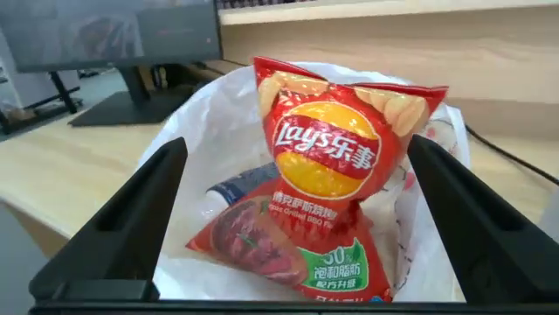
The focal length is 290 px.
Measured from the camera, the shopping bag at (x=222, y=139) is 10.9 inches away.
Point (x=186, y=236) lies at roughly 9.5 inches from the camera.
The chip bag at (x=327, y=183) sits 6.8 inches from the camera.
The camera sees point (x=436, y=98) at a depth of 8.8 inches.
